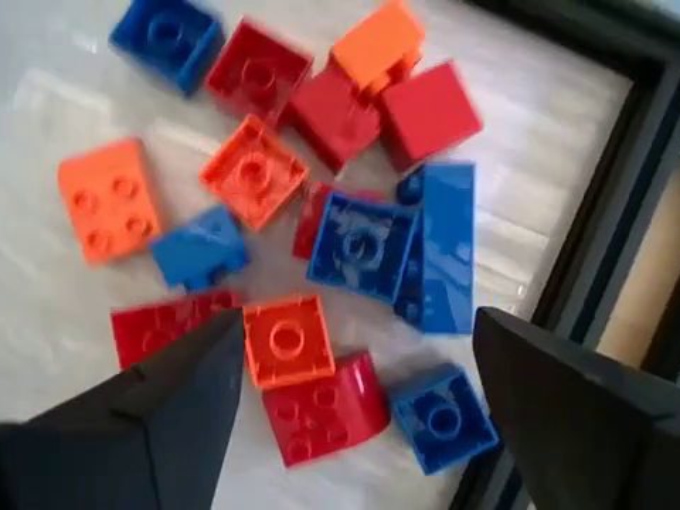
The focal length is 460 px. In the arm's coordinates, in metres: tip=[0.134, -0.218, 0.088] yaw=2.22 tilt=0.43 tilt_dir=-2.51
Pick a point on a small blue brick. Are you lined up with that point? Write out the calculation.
Small blue brick: pixel (360, 254)
Going straight down, the gripper lands at: (335, 311)
Offset right in the image: about 0.008 m
Offset up in the image: about 0.023 m
Image right, in the arm's axes = (cos(yaw), sin(yaw)) = (cos(2.22), sin(2.22)) = (-0.605, 0.797)
Image up, in the arm's axes = (-sin(yaw), cos(yaw)) = (-0.797, -0.605)
Move = offset right * image right + offset up * image up = 0.008 * (-0.605, 0.797) + 0.023 * (-0.797, -0.605) = (-0.023, -0.008) m
Target = tip + move = (0.134, -0.218) + (-0.023, -0.008) = (0.111, -0.226) m
Length of the move = sqrt((-0.023)^2 + (-0.008)^2) = 0.024 m
Lined up (within 0.02 m)? 0.024 >= 0.02, so no
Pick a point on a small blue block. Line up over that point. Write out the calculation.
Small blue block: pixel (439, 412)
Going straight down, the gripper lands at: (335, 311)
Offset right in the image: about 0.040 m
Offset up in the image: about -0.038 m
Image right, in the arm's axes = (cos(yaw), sin(yaw)) = (cos(2.22), sin(2.22)) = (-0.605, 0.797)
Image up, in the arm's axes = (-sin(yaw), cos(yaw)) = (-0.797, -0.605)
Move = offset right * image right + offset up * image up = 0.040 * (-0.605, 0.797) + (-0.038) * (-0.797, -0.605) = (0.006, 0.055) m
Target = tip + move = (0.134, -0.218) + (0.006, 0.055) = (0.140, -0.163) m
Length of the move = sqrt(0.006^2 + 0.055^2) = 0.055 m
Lined up already (within 0.02 m)? 0.055 >= 0.02, so no
